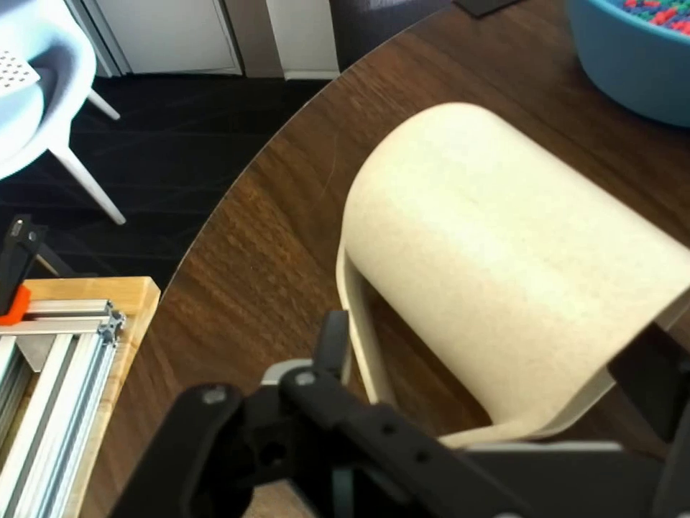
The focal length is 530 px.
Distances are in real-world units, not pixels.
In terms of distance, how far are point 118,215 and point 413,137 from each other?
1.64 meters

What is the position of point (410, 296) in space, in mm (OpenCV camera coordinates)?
(21, 12, 162)

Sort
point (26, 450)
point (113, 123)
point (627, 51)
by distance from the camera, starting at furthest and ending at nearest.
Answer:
point (113, 123)
point (26, 450)
point (627, 51)

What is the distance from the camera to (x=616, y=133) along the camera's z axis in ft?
0.85

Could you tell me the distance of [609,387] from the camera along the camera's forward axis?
183mm

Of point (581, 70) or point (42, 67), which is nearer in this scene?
point (581, 70)

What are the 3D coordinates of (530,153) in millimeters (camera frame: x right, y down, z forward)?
(57, -33, 159)

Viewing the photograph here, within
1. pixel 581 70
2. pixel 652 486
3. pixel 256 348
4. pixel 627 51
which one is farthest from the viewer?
pixel 581 70

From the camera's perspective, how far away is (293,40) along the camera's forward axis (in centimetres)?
184.2

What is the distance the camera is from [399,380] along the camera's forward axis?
19.9 centimetres

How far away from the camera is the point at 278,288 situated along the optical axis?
230mm

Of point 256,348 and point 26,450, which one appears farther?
point 26,450

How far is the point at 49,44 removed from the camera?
151.7 cm

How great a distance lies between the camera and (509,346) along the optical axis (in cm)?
13.4

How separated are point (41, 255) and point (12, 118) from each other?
995mm

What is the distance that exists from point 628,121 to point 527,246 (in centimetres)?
17.1

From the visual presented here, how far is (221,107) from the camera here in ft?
6.34

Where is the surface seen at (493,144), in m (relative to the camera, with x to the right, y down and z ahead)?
(0.046, -0.036, 0.161)

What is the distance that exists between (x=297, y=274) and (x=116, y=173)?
174.7 cm

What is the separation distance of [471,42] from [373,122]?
90 mm

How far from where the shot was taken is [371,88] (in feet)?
0.98

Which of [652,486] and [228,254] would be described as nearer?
[652,486]

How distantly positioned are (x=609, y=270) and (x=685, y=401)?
0.04 meters
